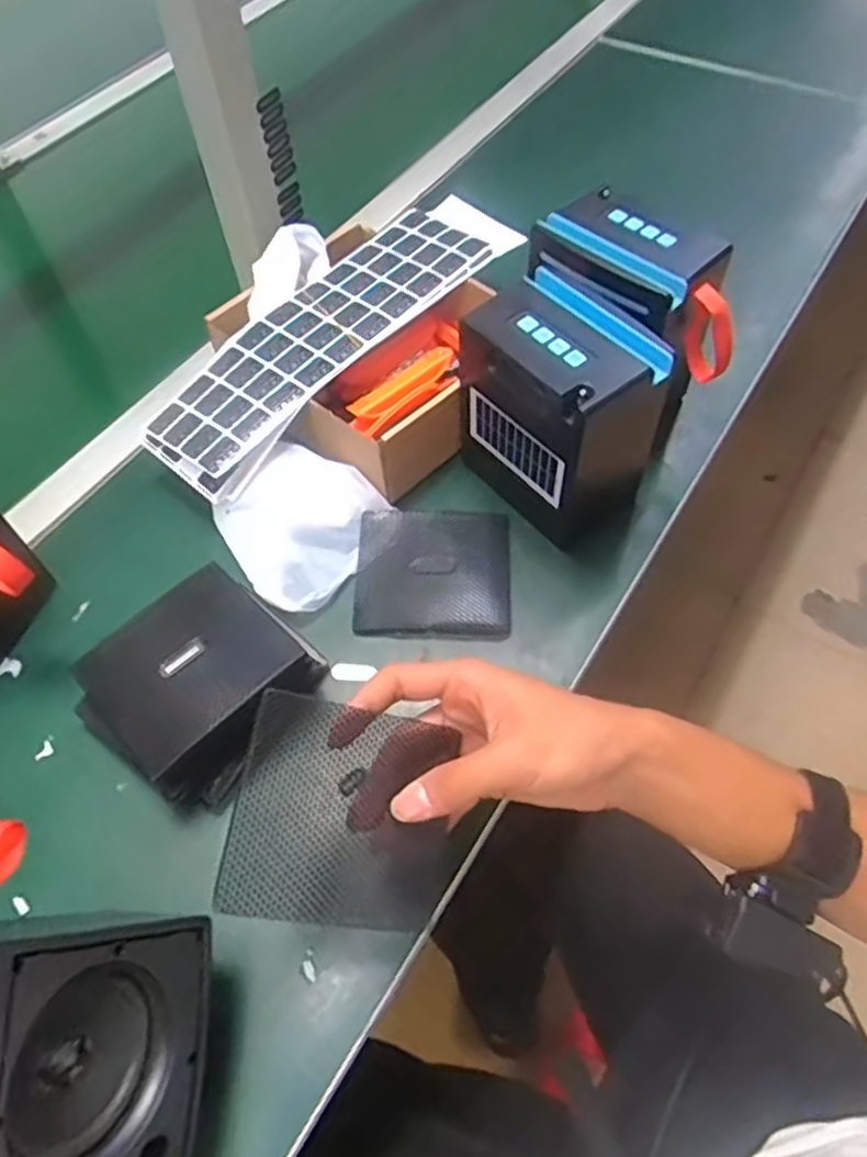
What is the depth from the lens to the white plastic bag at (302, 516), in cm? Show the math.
Opposite edges: (360, 471), (249, 583)
True span across the view ≈ 11.3 cm
Span in the image = √((360 − 249)² + (583 − 471)²) = 158 px
Focal length ≈ 740 px
Distance from the camera = focal length × true span ÷ span in the image = 740 × 11.3 ÷ 158 = 52.9 cm
